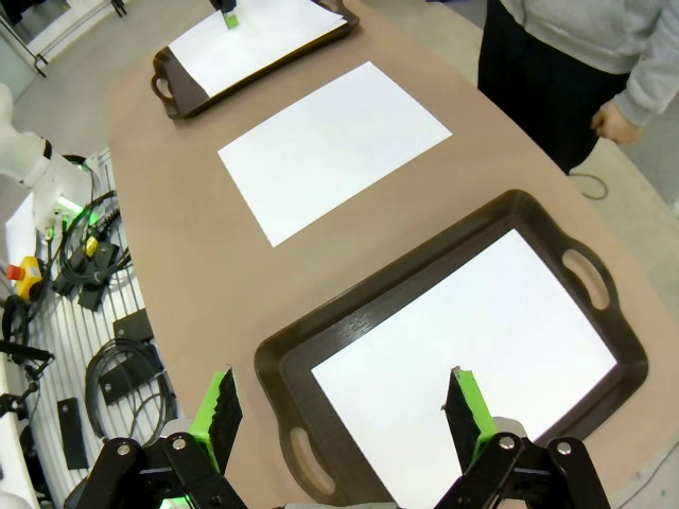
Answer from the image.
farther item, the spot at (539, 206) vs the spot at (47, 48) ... spot at (47, 48)
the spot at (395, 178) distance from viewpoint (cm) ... 50.0
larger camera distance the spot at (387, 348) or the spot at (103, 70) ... spot at (103, 70)
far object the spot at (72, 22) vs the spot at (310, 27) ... spot at (72, 22)
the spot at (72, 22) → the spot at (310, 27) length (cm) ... 392.3
